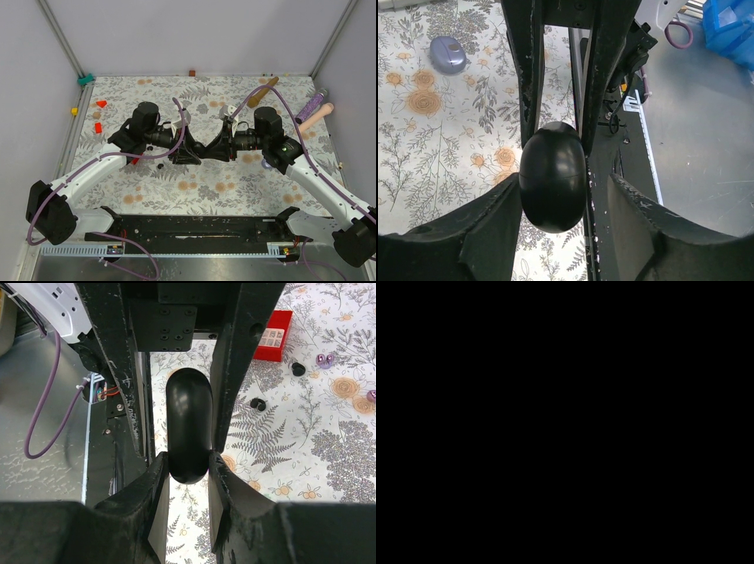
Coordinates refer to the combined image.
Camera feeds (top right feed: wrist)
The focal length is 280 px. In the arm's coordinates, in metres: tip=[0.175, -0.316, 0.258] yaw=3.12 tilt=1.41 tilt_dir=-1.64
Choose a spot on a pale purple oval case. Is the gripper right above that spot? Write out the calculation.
Pale purple oval case: pixel (448, 54)
Spot straight below the gripper: (504, 252)
Gap right in the picture ≈ -0.122 m
Gap up in the picture ≈ 0.270 m
Picture right, in the arm's axes = (cos(yaw), sin(yaw)) = (cos(3.12), sin(3.12)) = (-1.000, 0.022)
Picture up, in the arm's axes = (-sin(yaw), cos(yaw)) = (-0.022, -1.000)
Move = gap right × picture right + gap up × picture up = -0.122 × (-1.000, 0.022) + 0.270 × (-0.022, -1.000) = (0.116, -0.273) m
New position = tip + move = (0.175, -0.316) + (0.116, -0.273) = (0.291, -0.589) m
Length of the move = √(0.116² + (-0.273)²) = 0.297 m
Lined up (within 0.02 m)? 0.297 ≥ 0.02, so no
